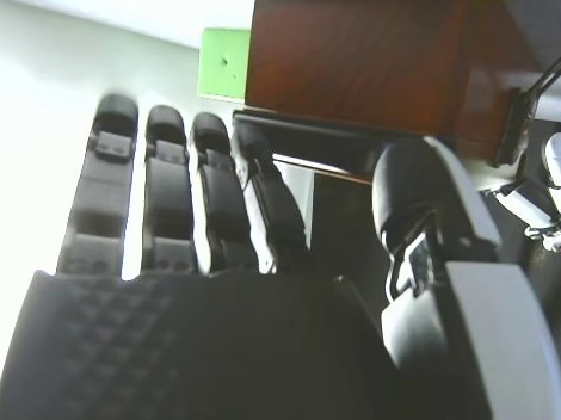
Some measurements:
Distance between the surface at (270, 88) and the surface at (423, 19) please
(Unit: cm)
Just about 8.9 centimeters.
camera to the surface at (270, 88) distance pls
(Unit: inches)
I'd estimate 9.1 inches.
